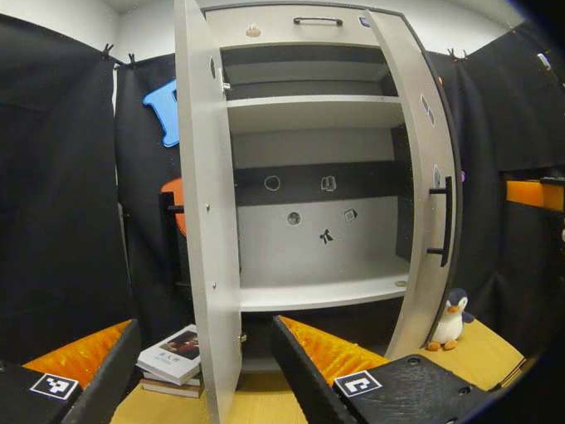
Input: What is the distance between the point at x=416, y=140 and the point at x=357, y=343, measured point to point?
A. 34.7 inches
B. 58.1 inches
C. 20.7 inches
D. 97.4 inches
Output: C.
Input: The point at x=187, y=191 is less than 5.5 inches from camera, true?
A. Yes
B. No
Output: B.
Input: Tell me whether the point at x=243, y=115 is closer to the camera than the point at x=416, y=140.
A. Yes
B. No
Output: B.
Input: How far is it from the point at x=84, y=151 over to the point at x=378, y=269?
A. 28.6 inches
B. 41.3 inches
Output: B.
